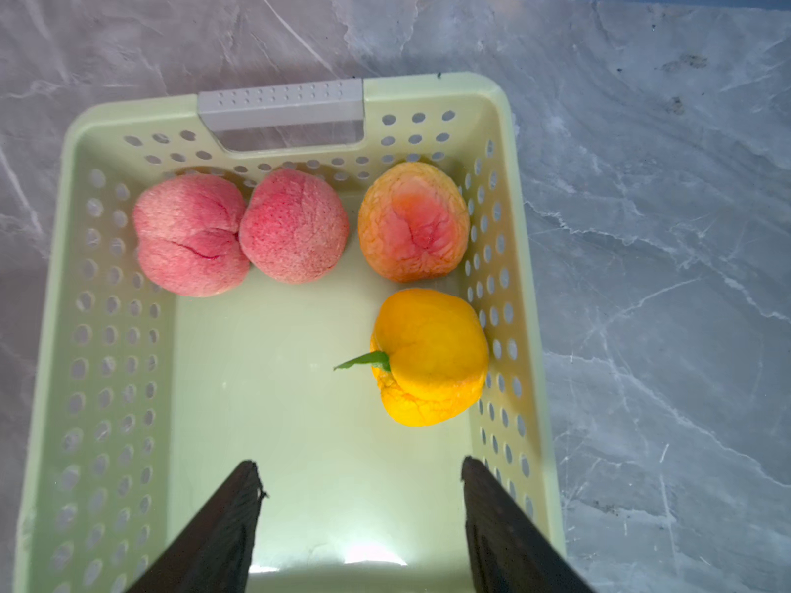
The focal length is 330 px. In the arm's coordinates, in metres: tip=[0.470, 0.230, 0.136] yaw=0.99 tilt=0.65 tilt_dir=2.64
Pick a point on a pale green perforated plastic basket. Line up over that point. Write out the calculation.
Pale green perforated plastic basket: at (115, 359)
Going straight down, the gripper lands at: (373, 413)
Gap right in the image ~ -0.136 m
Gap up in the image ~ 0.030 m
Image right, in the arm's axes = (cos(yaw), sin(yaw)) = (cos(0.99), sin(0.99)) = (0.549, 0.836)
Image up, in the arm's axes = (-sin(yaw), cos(yaw)) = (-0.836, 0.549)
Move = gap right * image right + gap up * image up = -0.136 * (0.549, 0.836) + 0.030 * (-0.836, 0.549) = (-0.100, -0.097) m
New position = tip + move = (0.470, 0.230) + (-0.100, -0.097) = (0.370, 0.133) m
Length of the move = sqrt((-0.100)**2 + (-0.097)**2) = 0.139 m
Lined up before the move (within 0.02 m)? 0.139 >= 0.02, so no
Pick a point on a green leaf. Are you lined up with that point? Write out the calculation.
Green leaf: at (374, 359)
Going straight down, the gripper lands at: (373, 413)
Gap right in the image ~ 0.002 m
Gap up in the image ~ 0.031 m
Image right, in the arm's axes = (cos(yaw), sin(yaw)) = (cos(0.99), sin(0.99)) = (0.549, 0.836)
Image up, in the arm's axes = (-sin(yaw), cos(yaw)) = (-0.836, 0.549)
Move = gap right * image right + gap up * image up = 0.002 * (0.549, 0.836) + 0.031 * (-0.836, 0.549) = (-0.025, 0.019) m
New position = tip + move = (0.470, 0.230) + (-0.025, 0.019) = (0.445, 0.249) m
Length of the move = sqrt((-0.025)**2 + 0.019**2) = 0.031 m
Lined up (within 0.02 m)? 0.031 >= 0.02, so no
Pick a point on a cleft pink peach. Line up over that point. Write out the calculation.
Cleft pink peach: at (192, 242)
Going straight down, the gripper lands at: (373, 413)
Gap right in the image ~ -0.093 m
Gap up in the image ~ 0.087 m
Image right, in the arm's axes = (cos(yaw), sin(yaw)) = (cos(0.99), sin(0.99)) = (0.549, 0.836)
Image up, in the arm's axes = (-sin(yaw), cos(yaw)) = (-0.836, 0.549)
Move = gap right * image right + gap up * image up = -0.093 * (0.549, 0.836) + 0.087 * (-0.836, 0.549) = (-0.124, -0.030) m
New position = tip + move = (0.470, 0.230) + (-0.124, -0.030) = (0.346, 0.200) m
Length of the move = sqrt((-0.124)**2 + (-0.030)**2) = 0.128 m
Lined up before the move (within 0.02 m)? 0.128 >= 0.02, so no
